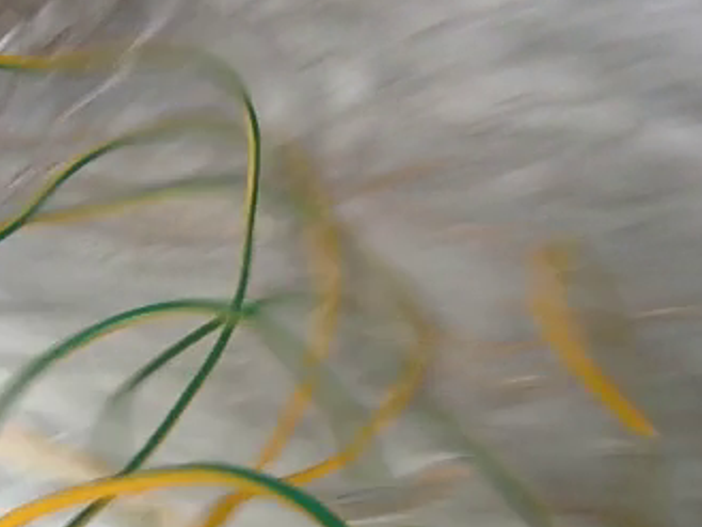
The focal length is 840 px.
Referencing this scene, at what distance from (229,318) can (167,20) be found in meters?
0.060

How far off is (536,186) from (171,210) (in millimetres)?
68

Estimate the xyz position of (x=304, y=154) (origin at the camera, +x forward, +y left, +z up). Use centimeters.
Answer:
(15.1, 0.8, 1.9)

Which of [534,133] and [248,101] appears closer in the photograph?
[534,133]

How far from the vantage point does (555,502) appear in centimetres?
12.8

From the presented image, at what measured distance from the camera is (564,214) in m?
0.133

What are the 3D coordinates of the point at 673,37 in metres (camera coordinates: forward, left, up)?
(0.131, -0.051, 0.036)

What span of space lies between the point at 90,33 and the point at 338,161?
6.1 cm

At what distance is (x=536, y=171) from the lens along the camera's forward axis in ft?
0.446

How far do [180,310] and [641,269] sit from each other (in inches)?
3.24

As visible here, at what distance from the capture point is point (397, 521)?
0.137 meters

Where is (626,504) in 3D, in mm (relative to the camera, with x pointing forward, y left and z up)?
(124, -42, -37)

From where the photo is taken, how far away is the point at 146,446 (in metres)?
0.155

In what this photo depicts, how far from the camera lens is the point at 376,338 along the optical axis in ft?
0.466

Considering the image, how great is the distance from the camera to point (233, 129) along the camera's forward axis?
0.157m

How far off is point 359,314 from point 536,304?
30mm

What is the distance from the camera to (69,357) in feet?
0.538

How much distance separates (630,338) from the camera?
0.417 feet

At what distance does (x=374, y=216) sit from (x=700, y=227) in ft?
0.175

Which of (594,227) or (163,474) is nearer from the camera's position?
(594,227)
